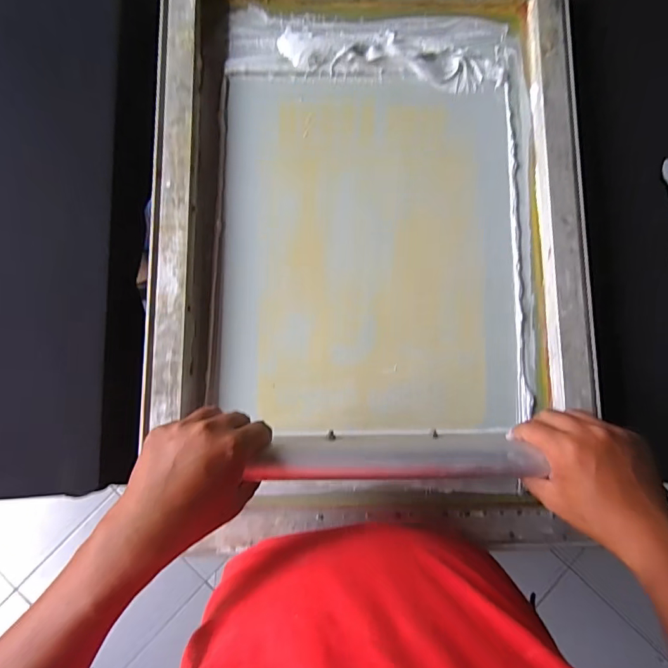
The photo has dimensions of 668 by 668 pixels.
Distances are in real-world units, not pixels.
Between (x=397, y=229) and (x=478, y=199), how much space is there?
0.350 ft

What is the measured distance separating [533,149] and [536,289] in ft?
0.564

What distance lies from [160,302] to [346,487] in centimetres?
27.5

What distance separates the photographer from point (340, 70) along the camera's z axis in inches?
21.41

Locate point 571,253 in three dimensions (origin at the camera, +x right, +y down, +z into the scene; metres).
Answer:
(0.260, -0.086, 0.477)

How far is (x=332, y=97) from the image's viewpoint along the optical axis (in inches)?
21.16

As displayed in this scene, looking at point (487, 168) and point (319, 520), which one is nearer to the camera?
point (319, 520)

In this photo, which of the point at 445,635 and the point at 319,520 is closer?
the point at 445,635

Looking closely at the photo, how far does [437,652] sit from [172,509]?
0.188 m

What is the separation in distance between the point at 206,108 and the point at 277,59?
4.05 inches

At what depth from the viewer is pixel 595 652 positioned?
0.535 m

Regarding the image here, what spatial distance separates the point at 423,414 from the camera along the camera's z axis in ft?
1.495

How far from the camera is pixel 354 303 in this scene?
48.4cm

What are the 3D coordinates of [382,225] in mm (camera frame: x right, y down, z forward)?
(55, -117, 494)

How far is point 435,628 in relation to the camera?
0.775 feet

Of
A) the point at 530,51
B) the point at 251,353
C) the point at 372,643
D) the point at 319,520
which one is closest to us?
the point at 372,643

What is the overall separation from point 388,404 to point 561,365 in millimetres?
189

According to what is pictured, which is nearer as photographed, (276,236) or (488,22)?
(276,236)

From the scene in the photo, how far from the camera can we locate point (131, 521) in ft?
0.920

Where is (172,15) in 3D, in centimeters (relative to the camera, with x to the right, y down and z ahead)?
(-18.2, -35.4, 52.8)

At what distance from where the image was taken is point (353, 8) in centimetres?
56.2

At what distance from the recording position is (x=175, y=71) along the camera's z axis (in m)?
0.514

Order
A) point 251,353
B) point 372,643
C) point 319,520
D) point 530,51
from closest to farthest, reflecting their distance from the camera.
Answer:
point 372,643 → point 319,520 → point 251,353 → point 530,51
